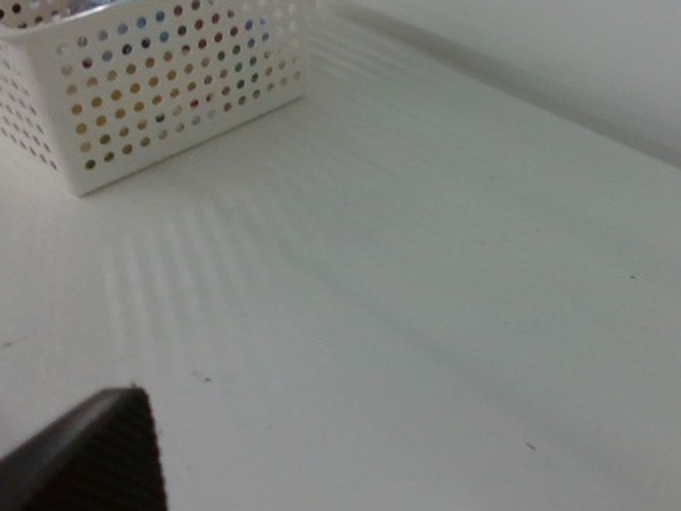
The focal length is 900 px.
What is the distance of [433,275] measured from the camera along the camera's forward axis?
2.003ft

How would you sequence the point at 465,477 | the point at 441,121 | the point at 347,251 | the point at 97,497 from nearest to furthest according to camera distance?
the point at 97,497 → the point at 465,477 → the point at 347,251 → the point at 441,121

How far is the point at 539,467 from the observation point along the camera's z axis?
48.0 centimetres

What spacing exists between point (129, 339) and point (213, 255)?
9.0 cm

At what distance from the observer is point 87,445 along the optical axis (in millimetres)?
110

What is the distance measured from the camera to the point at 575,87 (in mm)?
818

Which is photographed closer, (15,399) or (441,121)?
(15,399)

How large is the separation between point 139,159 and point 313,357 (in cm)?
27.9

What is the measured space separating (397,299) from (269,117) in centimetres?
28.2

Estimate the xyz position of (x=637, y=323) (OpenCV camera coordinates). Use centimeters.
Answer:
(18.8, 4.3, 55.8)

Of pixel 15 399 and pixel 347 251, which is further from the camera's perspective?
pixel 347 251

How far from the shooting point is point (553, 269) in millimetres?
604

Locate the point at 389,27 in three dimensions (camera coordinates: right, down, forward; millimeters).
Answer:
(55, -256, 1007)

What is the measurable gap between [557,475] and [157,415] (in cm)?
23.0

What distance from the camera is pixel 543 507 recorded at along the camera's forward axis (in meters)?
0.461

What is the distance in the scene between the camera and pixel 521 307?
578mm

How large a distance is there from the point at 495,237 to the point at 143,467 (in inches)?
20.93

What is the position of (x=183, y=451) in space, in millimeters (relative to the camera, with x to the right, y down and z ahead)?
(-85, 108, 516)

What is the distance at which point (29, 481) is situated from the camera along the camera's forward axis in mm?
102

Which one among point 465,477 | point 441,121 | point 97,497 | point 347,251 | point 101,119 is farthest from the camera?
point 441,121

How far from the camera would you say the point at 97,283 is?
64.6 cm

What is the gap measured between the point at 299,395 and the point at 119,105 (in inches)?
11.88
